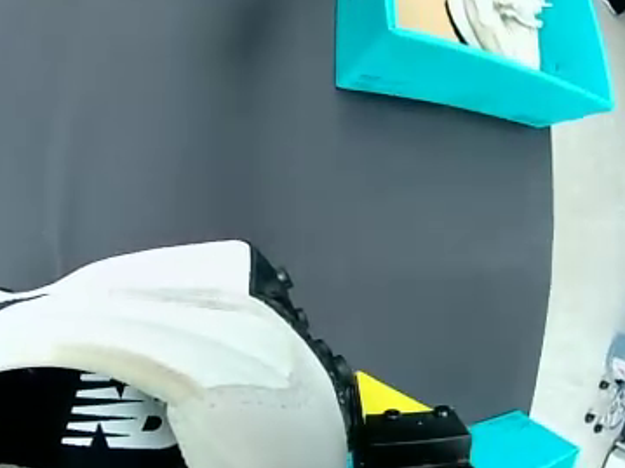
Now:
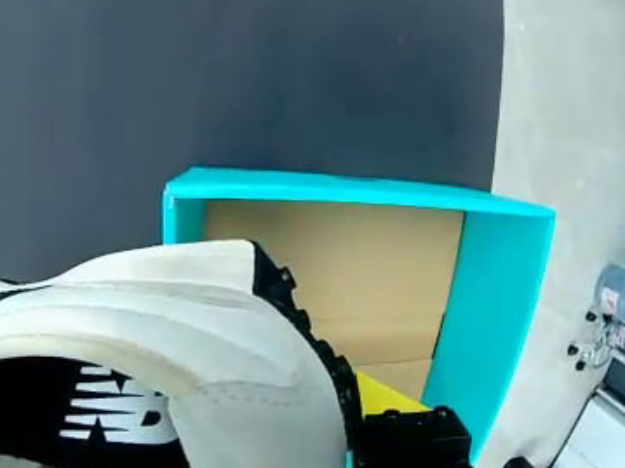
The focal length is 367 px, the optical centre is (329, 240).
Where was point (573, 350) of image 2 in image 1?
[590, 417]
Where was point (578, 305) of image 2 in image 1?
[592, 377]
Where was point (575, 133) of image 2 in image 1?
[579, 226]
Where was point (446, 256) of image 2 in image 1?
hidden
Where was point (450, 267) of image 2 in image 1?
hidden
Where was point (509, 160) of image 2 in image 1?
hidden
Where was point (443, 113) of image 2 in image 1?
[504, 366]
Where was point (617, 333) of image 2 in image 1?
out of view
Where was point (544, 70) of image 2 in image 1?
hidden
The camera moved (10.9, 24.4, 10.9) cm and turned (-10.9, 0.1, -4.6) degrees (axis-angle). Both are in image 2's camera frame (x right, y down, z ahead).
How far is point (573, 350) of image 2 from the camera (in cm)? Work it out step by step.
Same point in image 1: (590, 417)
Lens distortion: too large to triangulate
Estimated depth: about 171.2 cm
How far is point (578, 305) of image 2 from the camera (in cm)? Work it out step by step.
Same point in image 1: (592, 377)
Lens distortion: too large to triangulate
Estimated depth: about 165.6 cm
